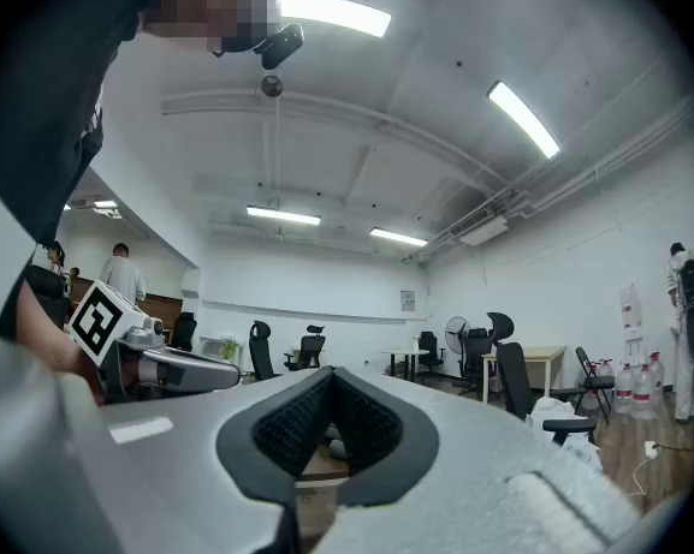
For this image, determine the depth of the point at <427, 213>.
3.38 m

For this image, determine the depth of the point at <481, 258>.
3.31 m

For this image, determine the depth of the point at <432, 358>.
3.89 m

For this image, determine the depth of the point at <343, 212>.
3.24 m

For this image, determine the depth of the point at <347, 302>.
4.06 m

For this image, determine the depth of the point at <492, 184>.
2.45 m

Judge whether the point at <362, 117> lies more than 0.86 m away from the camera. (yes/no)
yes

